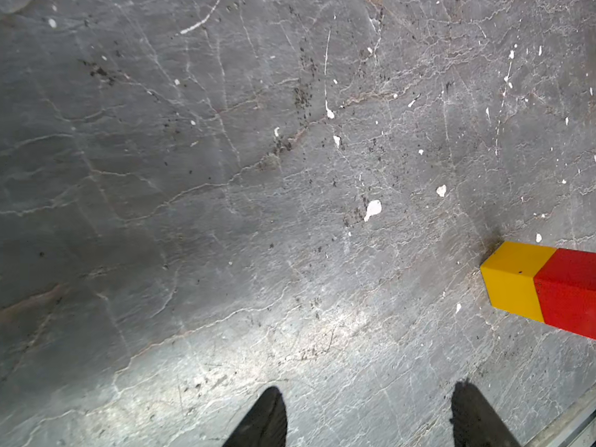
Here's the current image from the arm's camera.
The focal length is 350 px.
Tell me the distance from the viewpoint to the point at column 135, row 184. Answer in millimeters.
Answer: Looks like 141 mm.
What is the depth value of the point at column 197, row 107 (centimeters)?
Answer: That's 14.6 cm.
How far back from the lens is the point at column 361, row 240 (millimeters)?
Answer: 179 mm or so.
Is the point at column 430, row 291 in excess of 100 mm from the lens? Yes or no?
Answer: yes
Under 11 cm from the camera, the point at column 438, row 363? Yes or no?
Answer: no
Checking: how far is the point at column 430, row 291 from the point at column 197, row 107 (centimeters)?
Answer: Around 15.2 cm, point to point.
